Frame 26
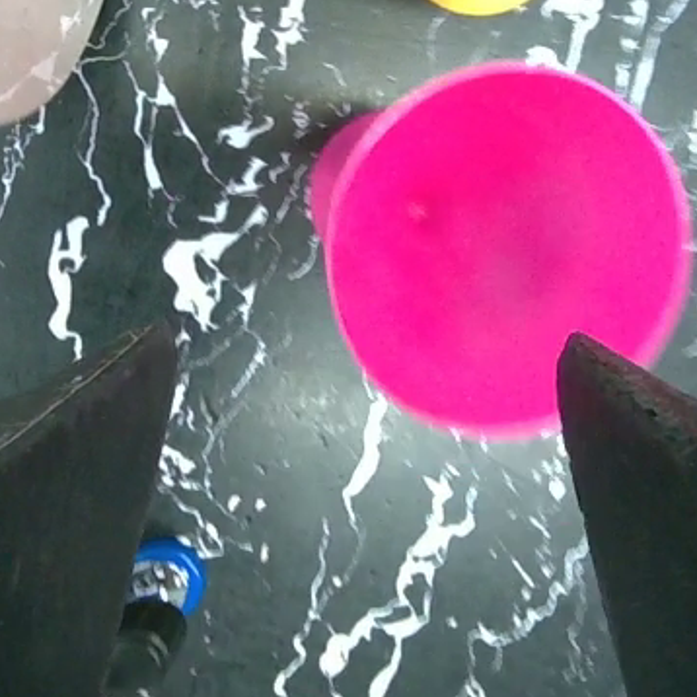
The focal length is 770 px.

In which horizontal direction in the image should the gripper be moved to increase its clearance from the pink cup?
Left
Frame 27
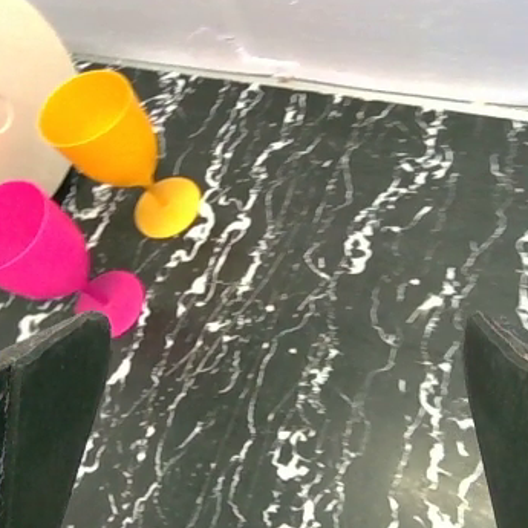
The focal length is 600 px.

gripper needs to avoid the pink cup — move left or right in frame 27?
Right
